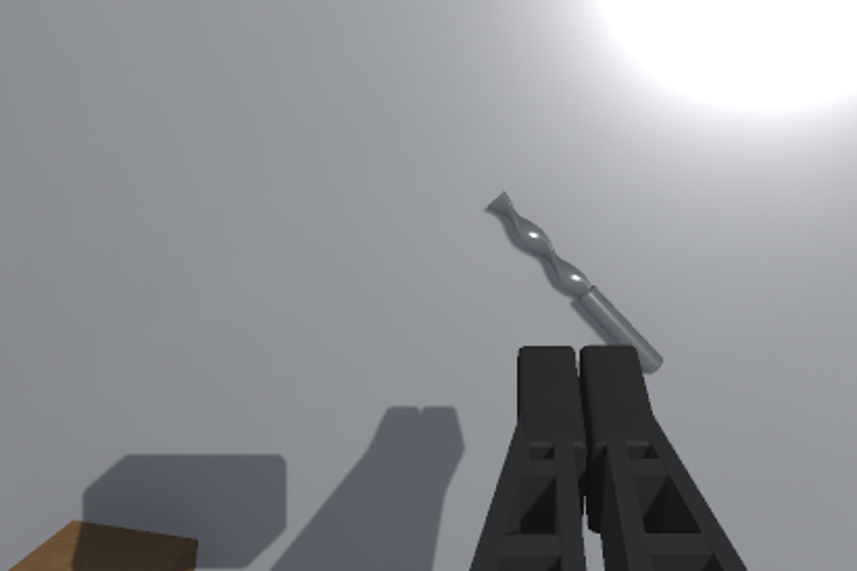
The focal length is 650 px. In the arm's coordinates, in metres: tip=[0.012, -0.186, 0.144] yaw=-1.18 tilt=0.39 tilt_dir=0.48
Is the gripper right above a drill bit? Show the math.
Drill bit: at (580, 286)
Going straight down, the gripper lands at: (561, 282)
Gap right in the picture ≈ 0.005 m
Gap up in the picture ≈ 0.000 m
Picture right, in the arm's axes = (cos(yaw), sin(yaw)) = (cos(-1.18), sin(-1.18)) = (0.381, -0.925)
Picture up, in the arm's axes = (-sin(yaw), cos(yaw)) = (0.925, 0.381)
Move = gap right × picture right + gap up × picture up = 0.005 × (0.381, -0.925) + 0.000 × (0.925, 0.381) = (0.002, -0.005) m
New position = tip + move = (0.012, -0.186) + (0.002, -0.005) = (0.014, -0.191) m
Length of the move = √(0.002² + (-0.005)²) = 0.005 m
Lined up (within 0.02 m)? 0.005 < 0.02, so yes
